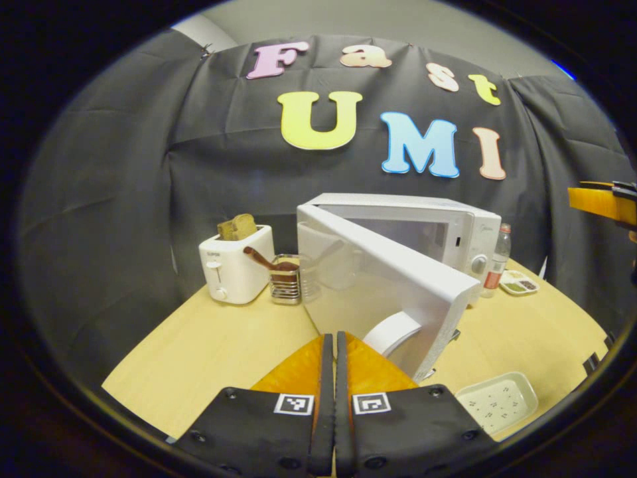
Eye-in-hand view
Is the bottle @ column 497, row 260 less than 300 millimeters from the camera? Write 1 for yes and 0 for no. 0
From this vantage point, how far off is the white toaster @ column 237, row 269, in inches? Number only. 18.5
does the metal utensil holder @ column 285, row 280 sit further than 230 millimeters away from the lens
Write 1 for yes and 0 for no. 1
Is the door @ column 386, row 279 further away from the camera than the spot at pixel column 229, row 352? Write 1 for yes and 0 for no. 0
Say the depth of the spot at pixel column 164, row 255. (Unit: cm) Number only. 71.1
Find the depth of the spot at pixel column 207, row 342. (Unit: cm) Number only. 34.5
